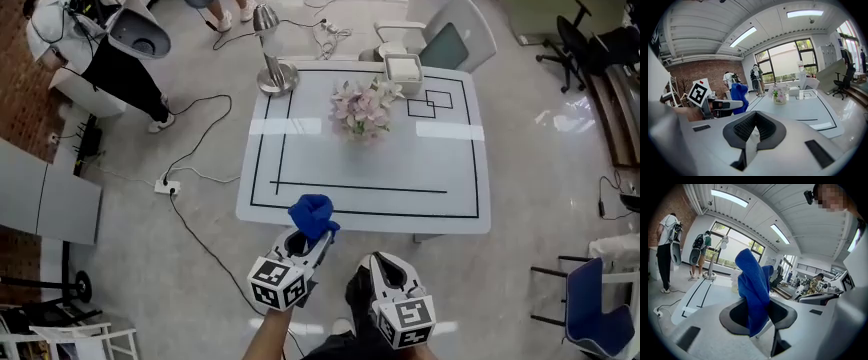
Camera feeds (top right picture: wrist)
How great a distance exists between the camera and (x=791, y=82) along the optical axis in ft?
8.087

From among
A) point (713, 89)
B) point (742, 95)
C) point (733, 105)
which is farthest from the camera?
point (713, 89)

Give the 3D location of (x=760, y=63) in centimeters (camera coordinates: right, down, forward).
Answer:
(22.7, -154.6, 333.3)

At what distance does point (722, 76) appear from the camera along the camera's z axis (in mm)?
2470

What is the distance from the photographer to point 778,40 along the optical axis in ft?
7.060

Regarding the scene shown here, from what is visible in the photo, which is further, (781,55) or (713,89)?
(781,55)

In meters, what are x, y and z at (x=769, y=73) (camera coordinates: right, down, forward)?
(0.769, -0.854, 3.237)

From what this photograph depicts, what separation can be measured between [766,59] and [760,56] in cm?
50.2

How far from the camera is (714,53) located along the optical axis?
1.989 metres

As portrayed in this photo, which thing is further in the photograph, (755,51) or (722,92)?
(755,51)

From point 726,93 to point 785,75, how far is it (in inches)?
133.67

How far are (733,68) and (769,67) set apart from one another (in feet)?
7.679

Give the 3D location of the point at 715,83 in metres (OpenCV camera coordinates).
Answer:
(-2.086, -0.144, 2.144)

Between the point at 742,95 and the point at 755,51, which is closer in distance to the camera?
the point at 742,95

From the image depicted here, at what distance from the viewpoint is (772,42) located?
2.329 m

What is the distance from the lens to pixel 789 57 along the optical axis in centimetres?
240.4

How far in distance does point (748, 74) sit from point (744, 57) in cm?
131.8

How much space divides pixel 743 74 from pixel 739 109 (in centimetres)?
387.9

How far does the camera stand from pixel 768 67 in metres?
3.162

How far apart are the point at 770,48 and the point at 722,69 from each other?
306.0 centimetres

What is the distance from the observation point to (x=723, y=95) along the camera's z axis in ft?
7.935

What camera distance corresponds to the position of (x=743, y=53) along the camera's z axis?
10.740 feet

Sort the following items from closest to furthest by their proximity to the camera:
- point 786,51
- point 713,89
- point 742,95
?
point 742,95 → point 713,89 → point 786,51
